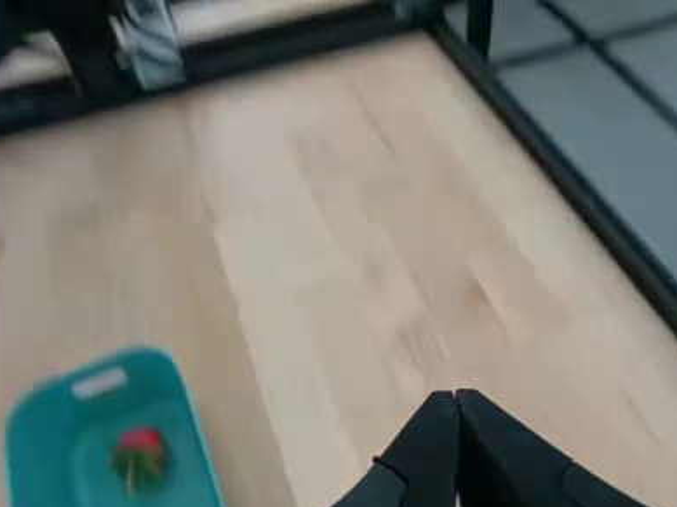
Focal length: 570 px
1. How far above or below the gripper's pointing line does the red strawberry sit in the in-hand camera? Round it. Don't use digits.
Down by fifteen centimetres
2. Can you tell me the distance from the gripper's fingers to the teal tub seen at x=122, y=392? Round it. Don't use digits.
Thirty-five centimetres
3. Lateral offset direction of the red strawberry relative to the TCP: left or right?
Left
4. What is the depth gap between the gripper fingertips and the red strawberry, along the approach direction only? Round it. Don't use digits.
Twenty-two centimetres
